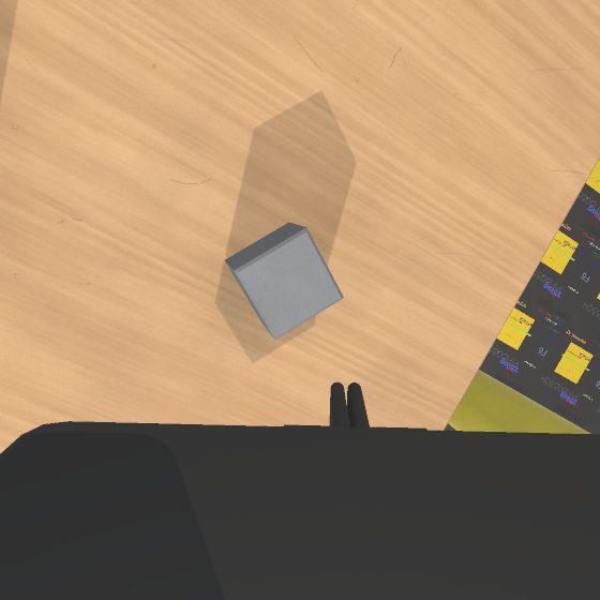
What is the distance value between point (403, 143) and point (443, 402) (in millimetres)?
117

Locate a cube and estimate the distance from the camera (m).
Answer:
(285, 279), 0.195 m

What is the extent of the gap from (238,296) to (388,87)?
102 millimetres

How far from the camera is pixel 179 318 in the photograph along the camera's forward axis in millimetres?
218

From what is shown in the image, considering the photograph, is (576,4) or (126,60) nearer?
(126,60)

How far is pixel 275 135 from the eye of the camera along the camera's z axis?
0.699ft

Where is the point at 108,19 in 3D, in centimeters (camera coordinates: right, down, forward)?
(-6.6, -9.6, 19.1)

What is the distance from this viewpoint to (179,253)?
0.699ft

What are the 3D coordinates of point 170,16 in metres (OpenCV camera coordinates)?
(-0.045, -0.100, 0.196)

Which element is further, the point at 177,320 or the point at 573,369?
the point at 573,369

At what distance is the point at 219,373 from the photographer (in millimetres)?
226

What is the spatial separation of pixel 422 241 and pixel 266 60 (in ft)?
0.315

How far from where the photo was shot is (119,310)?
21.2 cm

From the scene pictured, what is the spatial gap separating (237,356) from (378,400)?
2.65 inches

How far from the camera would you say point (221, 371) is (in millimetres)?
226

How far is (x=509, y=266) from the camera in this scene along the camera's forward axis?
0.821ft

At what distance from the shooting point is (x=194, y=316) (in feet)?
0.719

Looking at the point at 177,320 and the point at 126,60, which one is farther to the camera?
the point at 177,320
